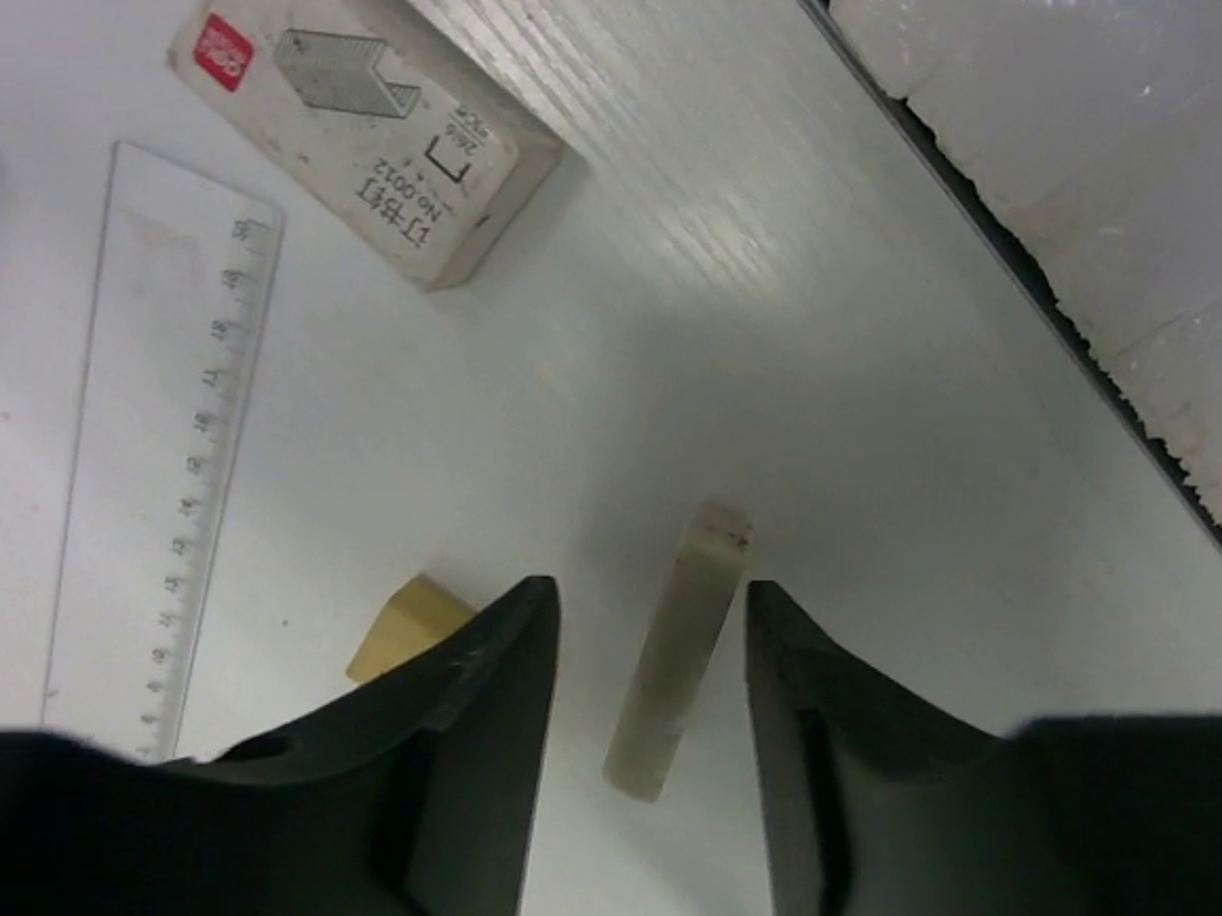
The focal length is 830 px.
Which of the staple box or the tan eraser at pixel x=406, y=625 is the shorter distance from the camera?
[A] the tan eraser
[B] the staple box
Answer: [B]
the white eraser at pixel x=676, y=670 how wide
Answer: 11 mm
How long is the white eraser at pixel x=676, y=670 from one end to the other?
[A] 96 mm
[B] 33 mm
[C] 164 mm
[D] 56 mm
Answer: [D]
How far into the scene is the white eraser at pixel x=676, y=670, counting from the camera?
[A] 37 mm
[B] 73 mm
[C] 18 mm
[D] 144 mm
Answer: [D]
